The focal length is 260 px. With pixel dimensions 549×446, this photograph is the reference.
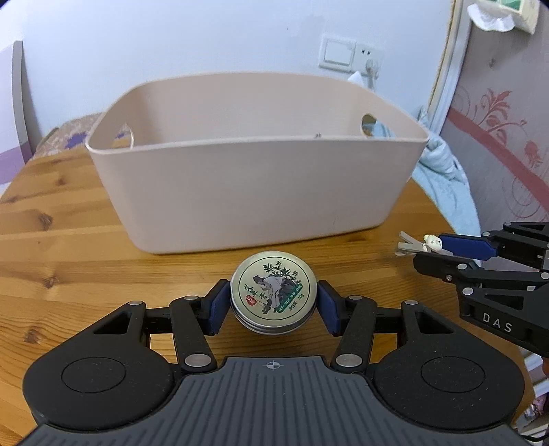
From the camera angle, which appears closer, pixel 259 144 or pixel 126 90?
pixel 259 144

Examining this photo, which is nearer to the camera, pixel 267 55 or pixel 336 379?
pixel 336 379

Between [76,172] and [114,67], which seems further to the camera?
[114,67]

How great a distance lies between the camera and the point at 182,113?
0.979 ft

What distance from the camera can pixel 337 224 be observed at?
0.23 m

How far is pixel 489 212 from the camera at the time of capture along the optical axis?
50.1 centimetres

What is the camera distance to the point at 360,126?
0.31m

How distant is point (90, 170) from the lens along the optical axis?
12.40 inches

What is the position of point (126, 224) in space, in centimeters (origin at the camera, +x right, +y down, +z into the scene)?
(-12.0, -0.1, 18.4)

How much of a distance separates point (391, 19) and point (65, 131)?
0.85 meters

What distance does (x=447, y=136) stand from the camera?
62.3 centimetres

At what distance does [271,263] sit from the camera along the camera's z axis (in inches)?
5.70

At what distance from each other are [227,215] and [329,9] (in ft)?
1.88

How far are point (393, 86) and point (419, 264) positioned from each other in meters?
0.63

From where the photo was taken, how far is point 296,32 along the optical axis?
466 mm

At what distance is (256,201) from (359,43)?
1.898 feet

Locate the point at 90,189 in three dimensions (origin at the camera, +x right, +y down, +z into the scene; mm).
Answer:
(-253, -50, 285)
